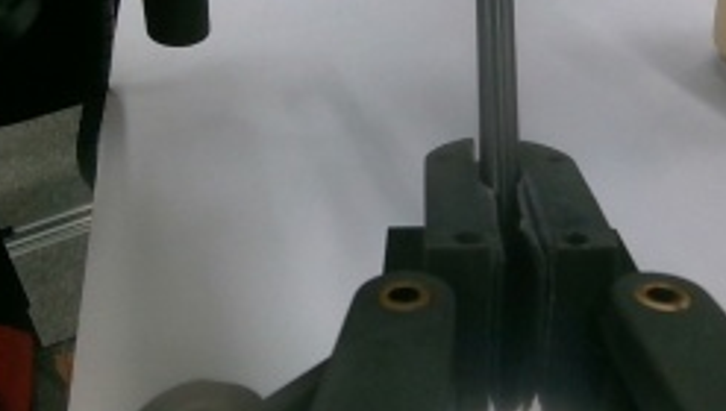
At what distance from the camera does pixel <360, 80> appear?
~33.3 centimeters
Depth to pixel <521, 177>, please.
~9.7 centimeters
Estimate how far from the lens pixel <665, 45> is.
~30.4 centimeters
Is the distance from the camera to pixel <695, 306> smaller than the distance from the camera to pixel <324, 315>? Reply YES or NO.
YES
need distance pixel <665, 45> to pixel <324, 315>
~21.9 centimeters
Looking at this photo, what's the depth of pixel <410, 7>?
~38.5 centimeters
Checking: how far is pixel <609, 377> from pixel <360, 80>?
~27.4 centimeters
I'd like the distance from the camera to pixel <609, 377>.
~7.4 centimeters
